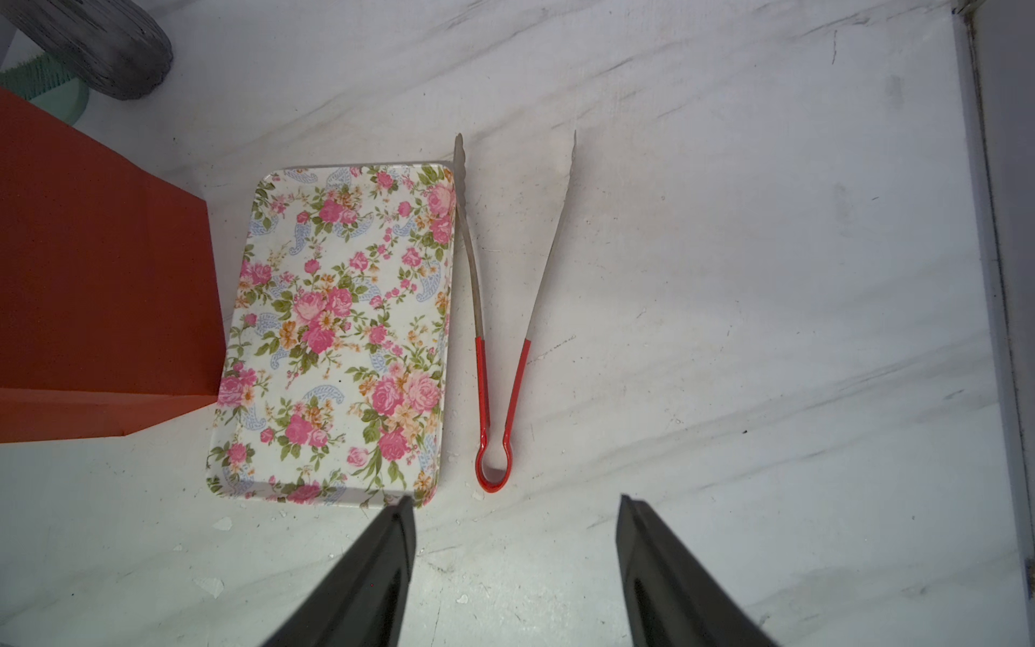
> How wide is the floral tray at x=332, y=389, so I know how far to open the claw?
About 21.3 centimetres across.
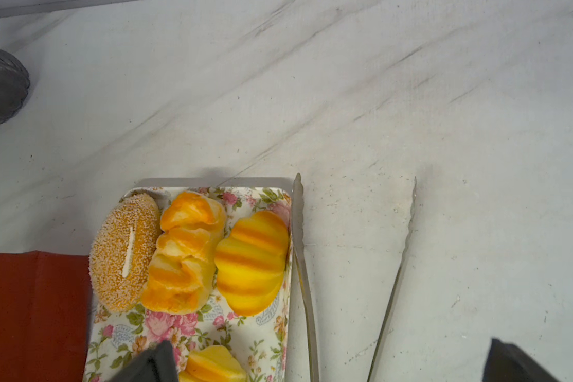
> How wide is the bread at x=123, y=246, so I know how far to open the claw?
About 5.8 centimetres across.
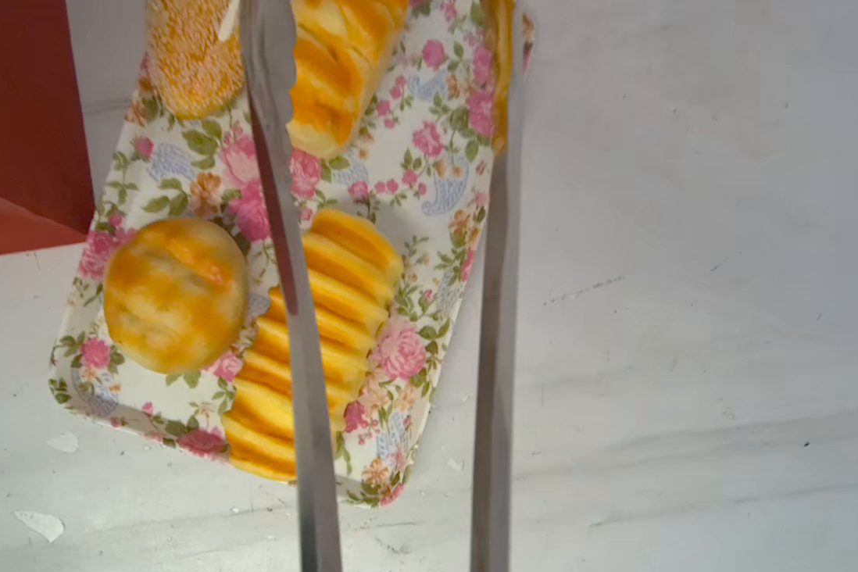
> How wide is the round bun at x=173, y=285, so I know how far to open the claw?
About 7.1 centimetres across.
